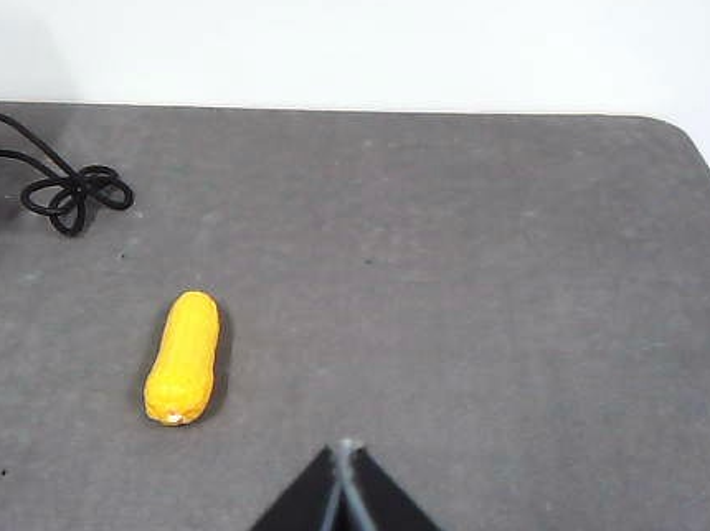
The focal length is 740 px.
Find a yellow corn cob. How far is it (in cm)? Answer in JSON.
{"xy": [179, 385], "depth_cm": 51.7}
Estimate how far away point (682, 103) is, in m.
0.877
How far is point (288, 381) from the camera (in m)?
0.572
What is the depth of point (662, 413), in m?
0.559
